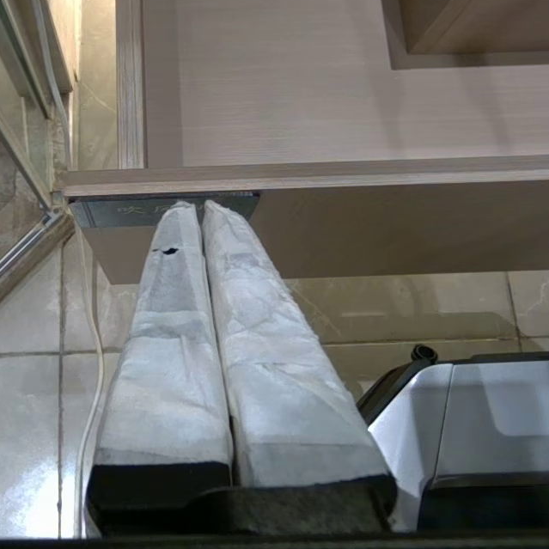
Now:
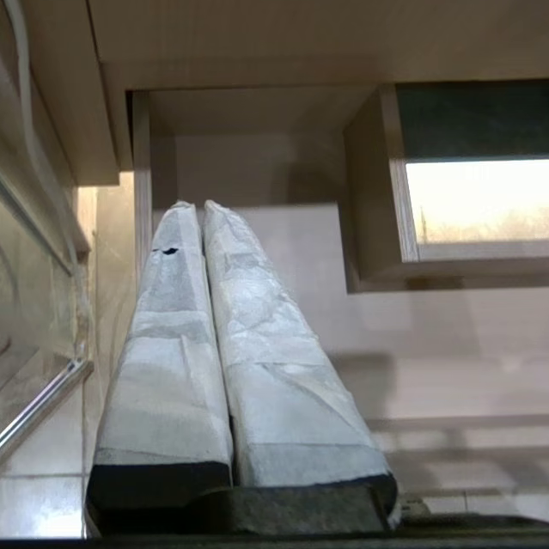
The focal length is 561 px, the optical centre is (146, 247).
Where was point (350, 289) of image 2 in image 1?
[394, 65]
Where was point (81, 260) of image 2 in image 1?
[63, 102]
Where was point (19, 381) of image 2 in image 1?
out of view
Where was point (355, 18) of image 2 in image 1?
out of view
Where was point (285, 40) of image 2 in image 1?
out of view
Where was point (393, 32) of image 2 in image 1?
out of view
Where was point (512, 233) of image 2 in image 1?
out of view
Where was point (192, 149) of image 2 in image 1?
out of view
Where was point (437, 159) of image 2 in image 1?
out of view
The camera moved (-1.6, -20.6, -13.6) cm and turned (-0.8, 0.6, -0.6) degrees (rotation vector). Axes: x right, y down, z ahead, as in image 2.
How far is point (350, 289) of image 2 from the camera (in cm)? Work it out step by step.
In image 1: (394, 65)
Lens distortion: small
Without the rotation = (394, 65) rotated by (0.8, -0.6, 0.6) degrees = (390, 60)
Shift in y = 60 - 289 = -229 px
Pixels from centre = 60 - 247 = -187 px
Depth = (focal length × move down - pixels from centre × move ahead) / shift = (561 × (-20.6) - (-187) × (-13.6)) / (-229) = (-11556.6 - 2543.2) / (-229) = -14099.8 / (-229) = 61.6 cm
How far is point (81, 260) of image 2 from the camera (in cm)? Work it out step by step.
In image 1: (63, 102)
Lens distortion: small
Without the rotation = (63, 102) rotated by (0.8, -0.6, 0.6) degrees = (58, 92)
Shift in y = 92 - 260 = -168 px
Pixels from centre = 92 - 247 = -155 px
Depth = (focal length × move down - pixels from centre × move ahead) / shift = (561 × (-20.6) - (-155) × (-13.6)) / (-168) = (-11556.6 - 2108) / (-168) = -13664.6 / (-168) = 81.3 cm
